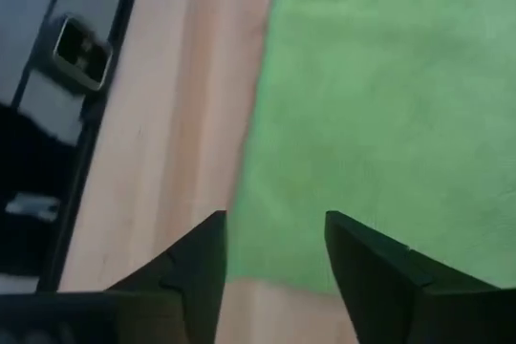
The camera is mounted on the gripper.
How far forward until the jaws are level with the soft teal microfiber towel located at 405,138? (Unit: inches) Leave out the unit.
2.7

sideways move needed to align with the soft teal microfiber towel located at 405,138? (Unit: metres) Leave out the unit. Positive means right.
+0.071

